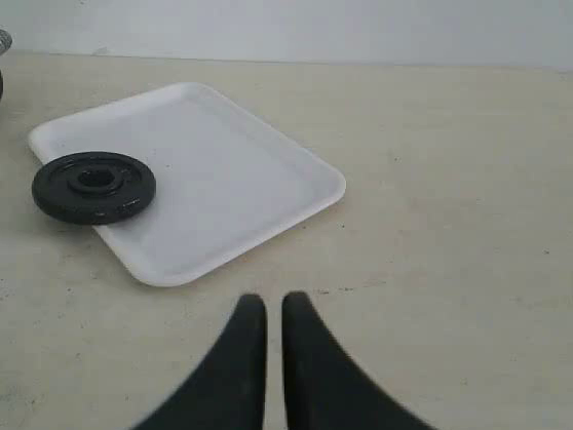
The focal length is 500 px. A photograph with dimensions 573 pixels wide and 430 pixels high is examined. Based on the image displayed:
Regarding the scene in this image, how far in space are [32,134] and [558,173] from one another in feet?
1.607

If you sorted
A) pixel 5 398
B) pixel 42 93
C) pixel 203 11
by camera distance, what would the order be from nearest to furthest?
pixel 5 398
pixel 42 93
pixel 203 11

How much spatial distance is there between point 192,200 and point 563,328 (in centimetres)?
28.1

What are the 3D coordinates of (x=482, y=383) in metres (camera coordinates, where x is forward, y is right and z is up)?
(0.302, 0.113, -0.097)

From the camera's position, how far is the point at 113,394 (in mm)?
284

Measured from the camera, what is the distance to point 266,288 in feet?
1.142

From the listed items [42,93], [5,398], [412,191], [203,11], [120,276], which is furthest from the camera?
[203,11]

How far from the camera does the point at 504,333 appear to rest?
0.331 meters

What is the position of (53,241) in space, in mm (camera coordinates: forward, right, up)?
(372, -171, -19)

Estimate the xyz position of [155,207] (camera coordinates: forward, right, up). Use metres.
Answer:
(0.405, -0.105, 0.006)

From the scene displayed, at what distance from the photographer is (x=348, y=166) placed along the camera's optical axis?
1.537 ft

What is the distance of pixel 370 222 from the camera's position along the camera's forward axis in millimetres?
408

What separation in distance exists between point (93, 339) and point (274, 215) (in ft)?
0.534

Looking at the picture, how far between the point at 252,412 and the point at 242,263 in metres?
0.295

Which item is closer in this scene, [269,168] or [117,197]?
[117,197]

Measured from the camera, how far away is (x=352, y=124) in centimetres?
53.0

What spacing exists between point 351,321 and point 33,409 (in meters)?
0.188

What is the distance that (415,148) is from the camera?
19.63 inches

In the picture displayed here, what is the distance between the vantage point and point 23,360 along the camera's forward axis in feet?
0.974

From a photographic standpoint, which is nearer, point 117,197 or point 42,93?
point 117,197

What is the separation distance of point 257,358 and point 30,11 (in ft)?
2.141

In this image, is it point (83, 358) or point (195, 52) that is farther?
point (195, 52)

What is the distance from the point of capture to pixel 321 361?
0.283ft
